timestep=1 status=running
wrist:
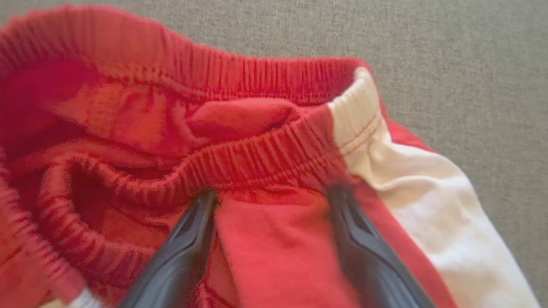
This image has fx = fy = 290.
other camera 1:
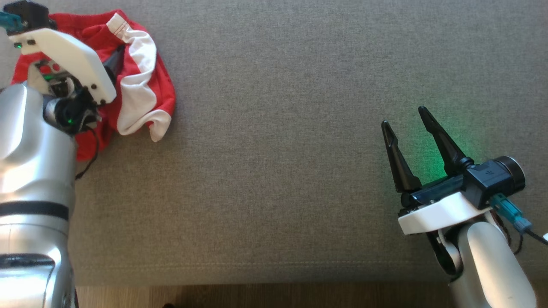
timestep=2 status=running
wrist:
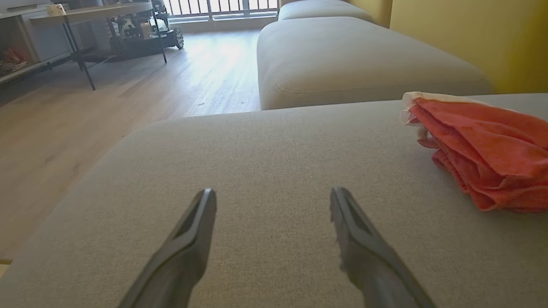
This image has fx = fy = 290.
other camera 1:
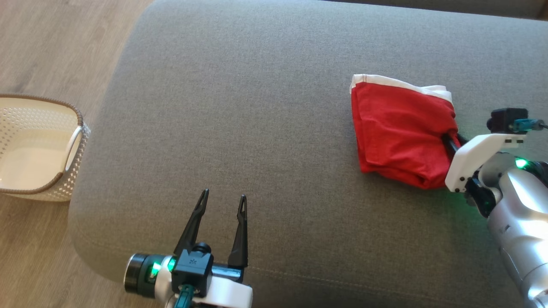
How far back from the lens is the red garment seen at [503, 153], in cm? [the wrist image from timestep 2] 23.5 cm.
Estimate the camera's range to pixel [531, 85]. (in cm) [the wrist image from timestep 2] 67.4 cm.
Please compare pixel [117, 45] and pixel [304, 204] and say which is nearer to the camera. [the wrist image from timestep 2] Pixel [304, 204].
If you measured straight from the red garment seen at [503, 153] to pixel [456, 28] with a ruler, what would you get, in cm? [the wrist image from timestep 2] 90.8 cm.
